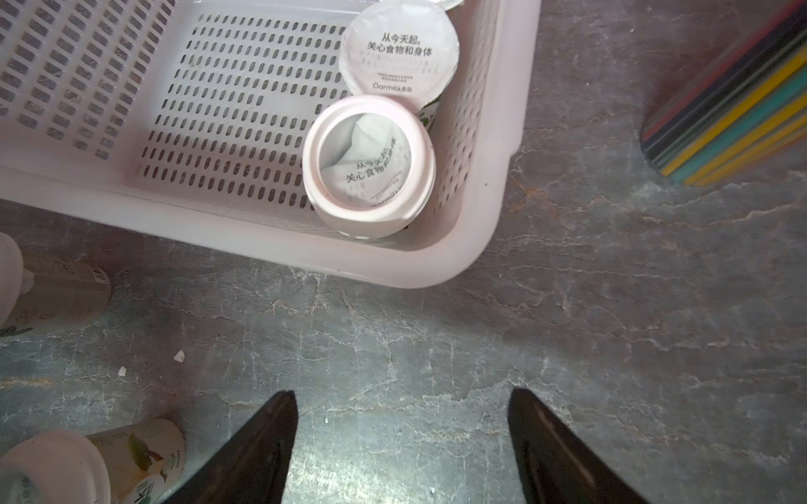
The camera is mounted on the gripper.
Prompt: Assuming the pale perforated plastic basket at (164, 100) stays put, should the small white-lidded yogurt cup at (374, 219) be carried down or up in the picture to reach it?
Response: Up

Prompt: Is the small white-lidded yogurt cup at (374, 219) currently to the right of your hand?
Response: No

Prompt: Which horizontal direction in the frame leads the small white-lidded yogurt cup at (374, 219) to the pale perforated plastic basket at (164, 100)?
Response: Left

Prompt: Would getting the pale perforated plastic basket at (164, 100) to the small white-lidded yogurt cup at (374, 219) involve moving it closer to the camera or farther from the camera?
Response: Closer

